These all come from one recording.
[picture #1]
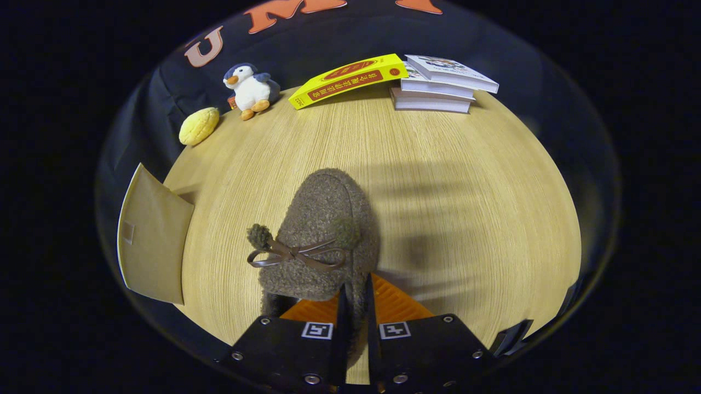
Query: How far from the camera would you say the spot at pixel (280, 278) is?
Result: around 11.7 centimeters
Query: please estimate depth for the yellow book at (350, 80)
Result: around 26.8 centimeters
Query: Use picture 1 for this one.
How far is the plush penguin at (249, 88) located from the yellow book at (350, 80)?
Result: around 30.1 centimeters
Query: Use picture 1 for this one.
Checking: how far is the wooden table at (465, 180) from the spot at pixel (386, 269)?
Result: around 15.9 centimeters
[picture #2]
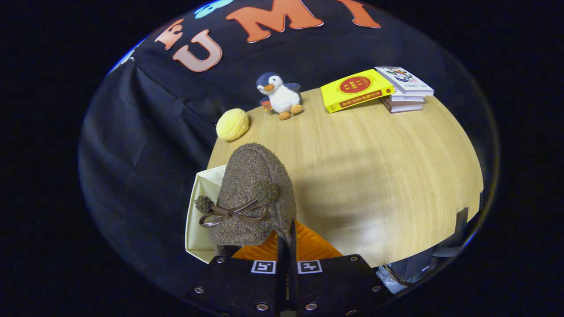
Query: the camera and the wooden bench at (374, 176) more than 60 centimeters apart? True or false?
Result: false
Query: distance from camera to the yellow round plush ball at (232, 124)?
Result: around 56.8 centimeters
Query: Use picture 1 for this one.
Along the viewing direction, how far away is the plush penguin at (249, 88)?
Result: around 32.2 centimeters
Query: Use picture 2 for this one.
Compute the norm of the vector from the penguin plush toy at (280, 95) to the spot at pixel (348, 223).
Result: around 53.4 centimeters
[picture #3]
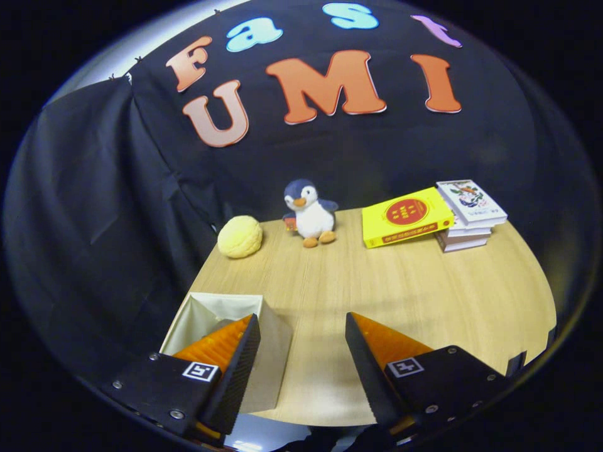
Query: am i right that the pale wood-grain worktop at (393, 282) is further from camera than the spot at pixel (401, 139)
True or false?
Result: false
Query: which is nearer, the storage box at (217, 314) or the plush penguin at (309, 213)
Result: the storage box
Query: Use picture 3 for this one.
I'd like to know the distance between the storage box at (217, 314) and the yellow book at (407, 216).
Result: around 58.0 centimeters
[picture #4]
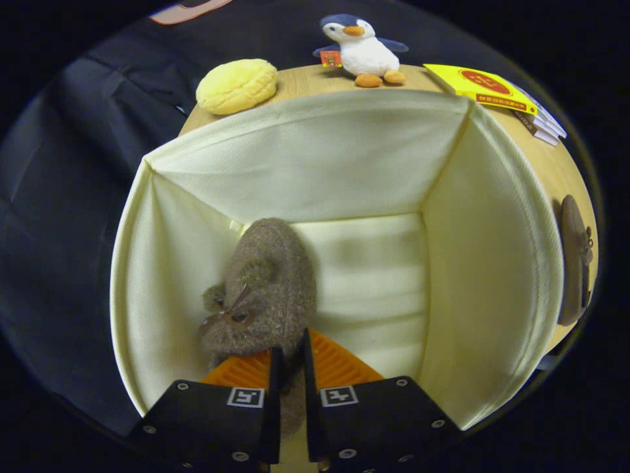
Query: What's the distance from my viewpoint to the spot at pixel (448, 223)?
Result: around 15.2 centimeters
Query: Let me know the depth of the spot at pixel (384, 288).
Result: around 20.7 centimeters
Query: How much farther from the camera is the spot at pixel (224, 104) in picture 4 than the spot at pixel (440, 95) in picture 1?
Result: 5.2 centimeters
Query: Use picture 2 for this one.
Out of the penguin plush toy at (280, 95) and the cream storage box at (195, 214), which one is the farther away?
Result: the penguin plush toy
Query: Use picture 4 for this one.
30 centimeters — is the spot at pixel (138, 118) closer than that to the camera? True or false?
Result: false
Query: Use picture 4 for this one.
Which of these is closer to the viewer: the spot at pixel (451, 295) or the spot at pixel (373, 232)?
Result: the spot at pixel (451, 295)
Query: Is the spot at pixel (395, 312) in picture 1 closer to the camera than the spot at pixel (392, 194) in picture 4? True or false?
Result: true
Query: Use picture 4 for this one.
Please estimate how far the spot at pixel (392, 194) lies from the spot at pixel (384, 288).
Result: around 10.6 centimeters
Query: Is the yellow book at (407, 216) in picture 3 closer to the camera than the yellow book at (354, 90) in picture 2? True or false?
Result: false
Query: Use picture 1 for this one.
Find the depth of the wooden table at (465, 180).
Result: around 20.1 centimeters
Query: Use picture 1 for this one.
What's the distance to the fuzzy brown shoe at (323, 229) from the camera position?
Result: around 14.3 centimeters
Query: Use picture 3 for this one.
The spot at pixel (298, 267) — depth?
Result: around 58.3 centimeters
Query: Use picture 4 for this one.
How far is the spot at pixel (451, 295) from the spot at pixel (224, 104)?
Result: around 45.5 centimeters
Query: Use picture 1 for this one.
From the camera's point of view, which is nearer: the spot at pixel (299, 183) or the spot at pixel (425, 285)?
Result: the spot at pixel (425, 285)
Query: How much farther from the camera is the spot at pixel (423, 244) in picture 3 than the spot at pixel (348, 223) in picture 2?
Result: 21.2 centimeters
